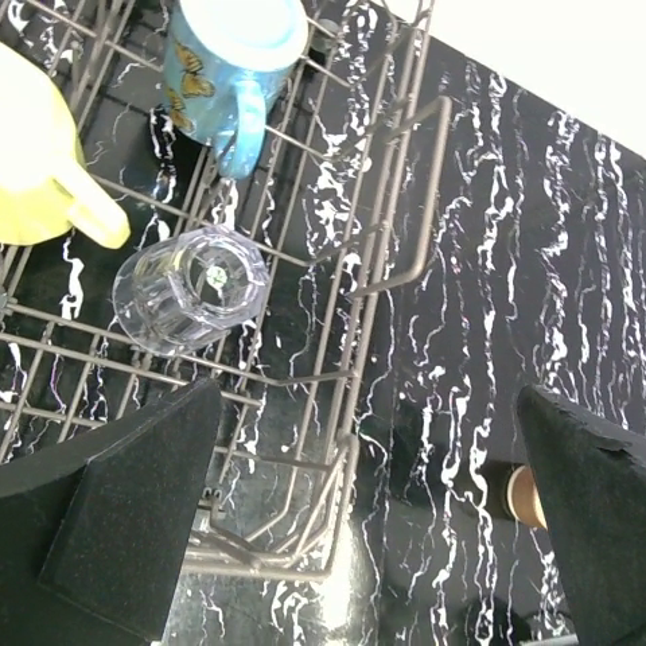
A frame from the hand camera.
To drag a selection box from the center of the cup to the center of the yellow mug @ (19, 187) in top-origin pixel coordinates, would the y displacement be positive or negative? Negative.
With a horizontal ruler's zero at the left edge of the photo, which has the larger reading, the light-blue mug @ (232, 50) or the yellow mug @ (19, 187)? The light-blue mug.
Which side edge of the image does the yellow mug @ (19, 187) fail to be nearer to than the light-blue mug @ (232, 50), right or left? Right.
